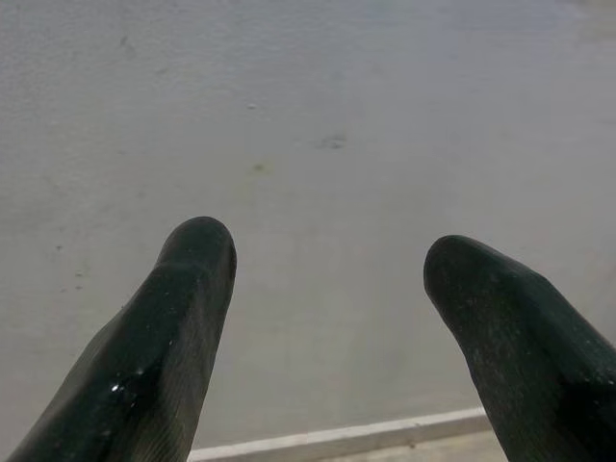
Find the distance between the spot at x=259, y=213 and the camera. [centimetres] Leave out the unit.
39.8
depth of the spot at x=170, y=131
[centimetres] Leave out the unit.
33.4
Is the spot at x=132, y=43 more in the foreground than the spot at x=515, y=445?
Nope.
hey which is further back, the spot at x=287, y=271 or the spot at x=136, y=115
spot at x=287, y=271
Checking: how far is the spot at x=2, y=232 from my camera right now (centimetres)? Leave out the unit.
36.2
